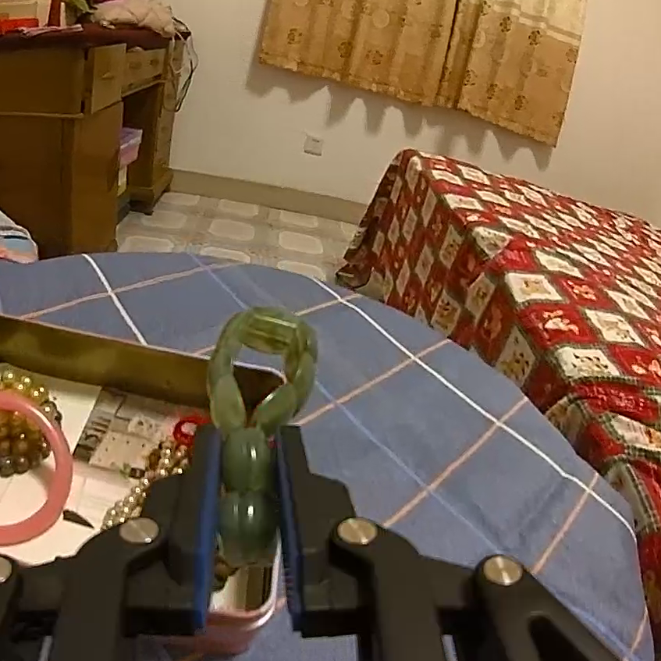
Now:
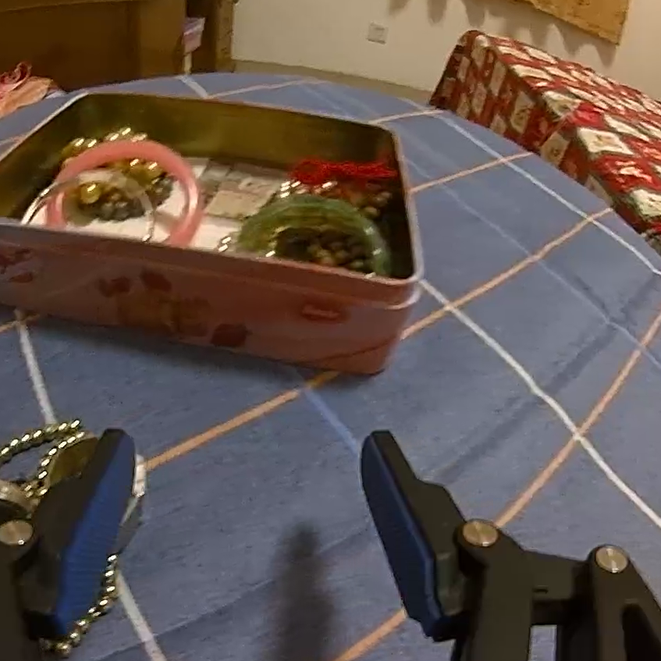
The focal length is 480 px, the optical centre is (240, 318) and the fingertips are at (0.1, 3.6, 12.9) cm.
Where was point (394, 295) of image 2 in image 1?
[246, 620]
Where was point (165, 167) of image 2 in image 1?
[42, 428]
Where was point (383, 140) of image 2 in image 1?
[273, 386]
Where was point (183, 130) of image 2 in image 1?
[77, 350]
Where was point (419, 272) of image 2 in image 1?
[275, 593]
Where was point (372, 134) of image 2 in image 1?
[264, 380]
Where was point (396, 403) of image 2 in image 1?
out of view
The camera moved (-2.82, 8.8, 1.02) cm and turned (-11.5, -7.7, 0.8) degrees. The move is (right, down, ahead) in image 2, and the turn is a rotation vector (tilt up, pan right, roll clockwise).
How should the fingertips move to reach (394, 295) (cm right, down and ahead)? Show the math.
In image 1: (246, 620)
Lens distortion: too large to triangulate
Estimated depth ~ 16.1 cm
Right of the camera = (x - centre x) * depth / focal length = (394 - 240) * 16.1 / 480 = 5.2 cm
Down from the camera = (y - centre y) * depth / focal length = (295 - 318) * 16.1 / 480 = -0.8 cm
Offset = (right, down, depth) - fingertips = (5.2, -0.8, 16.1) - (0.1, 3.6, 12.9) = (5.1, -4.4, 3.2) cm
Between the fingers? no
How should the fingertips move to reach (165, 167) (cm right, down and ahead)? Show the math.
In image 1: (42, 428)
Lens distortion: too large to triangulate
Estimated depth ~ 24.0 cm
Right of the camera ~ -3.9 cm
Down from the camera ~ -7.9 cm
Offset = (right, down, depth) - fingertips = (-3.9, -7.9, 24.0) - (0.1, 3.6, 12.9) = (-4.0, -11.5, 11.1) cm
Between the fingers? no
